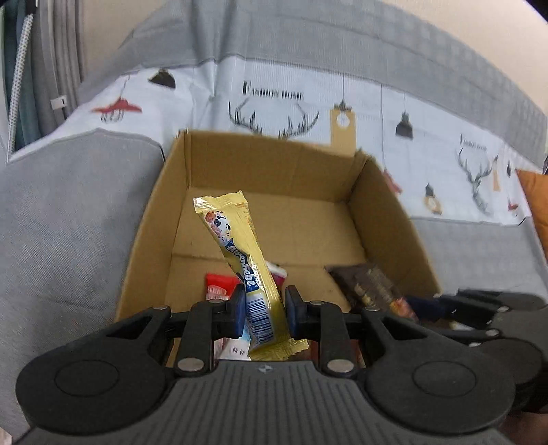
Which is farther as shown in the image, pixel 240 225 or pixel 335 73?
pixel 335 73

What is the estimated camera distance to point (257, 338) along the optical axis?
0.418 ft

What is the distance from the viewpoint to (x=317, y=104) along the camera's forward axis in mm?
479

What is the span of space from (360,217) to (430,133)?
0.38 meters

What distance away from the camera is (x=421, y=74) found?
48.2cm

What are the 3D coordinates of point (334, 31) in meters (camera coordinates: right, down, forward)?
(0.149, -0.447, 0.436)

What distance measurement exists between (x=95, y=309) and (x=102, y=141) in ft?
0.60

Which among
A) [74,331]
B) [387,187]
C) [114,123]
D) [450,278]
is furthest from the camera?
[450,278]

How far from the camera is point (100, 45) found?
1.737 ft

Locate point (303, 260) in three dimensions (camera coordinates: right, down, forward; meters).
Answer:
(0.045, 0.041, 0.333)

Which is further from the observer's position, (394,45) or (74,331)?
(394,45)

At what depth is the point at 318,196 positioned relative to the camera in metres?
0.41

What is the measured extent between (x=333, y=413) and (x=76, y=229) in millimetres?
206

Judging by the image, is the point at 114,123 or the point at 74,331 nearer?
the point at 74,331

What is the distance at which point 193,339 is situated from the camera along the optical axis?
0.239 ft

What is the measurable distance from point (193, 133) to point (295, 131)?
23.0 cm

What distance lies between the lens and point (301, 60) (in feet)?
1.49

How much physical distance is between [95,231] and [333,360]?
195 millimetres

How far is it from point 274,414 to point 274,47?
578 mm

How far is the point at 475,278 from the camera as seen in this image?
39.0 cm

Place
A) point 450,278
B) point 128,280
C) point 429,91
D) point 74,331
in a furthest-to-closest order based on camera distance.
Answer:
point 429,91, point 450,278, point 128,280, point 74,331

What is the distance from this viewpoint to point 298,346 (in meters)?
0.13

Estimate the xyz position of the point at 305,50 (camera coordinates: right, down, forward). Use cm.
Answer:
(7.8, -38.6, 44.8)
